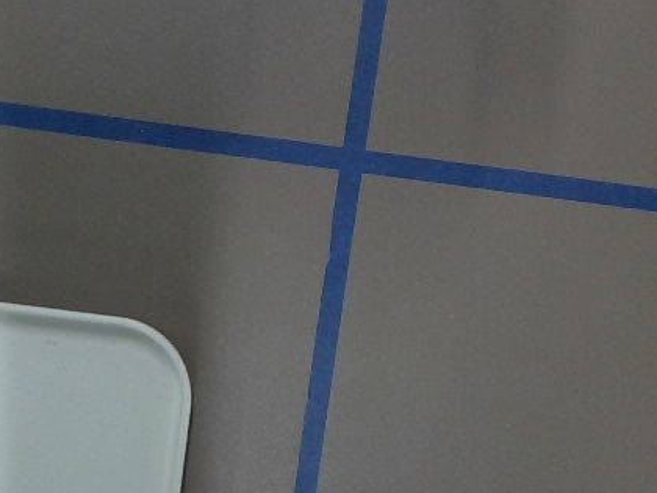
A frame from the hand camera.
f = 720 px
camera-to-surface at 635,108 distance (meters): 0.319
the surface at 68,122 range from camera (meters): 0.308
estimated depth of the surface at 88,409 (meters): 0.319
sensor-to-surface at 7,254 distance (meters): 0.313
the surface at 351,401 range from camera (meters): 0.328
camera range to the surface at 487,266 (meters): 0.324
